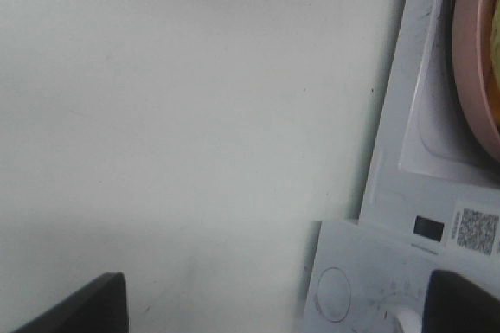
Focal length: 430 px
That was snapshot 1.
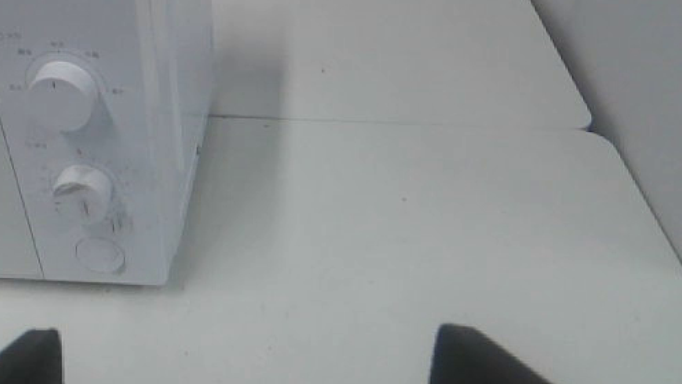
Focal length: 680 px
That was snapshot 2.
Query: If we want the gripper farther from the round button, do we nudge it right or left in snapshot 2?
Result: right
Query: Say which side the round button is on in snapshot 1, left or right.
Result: right
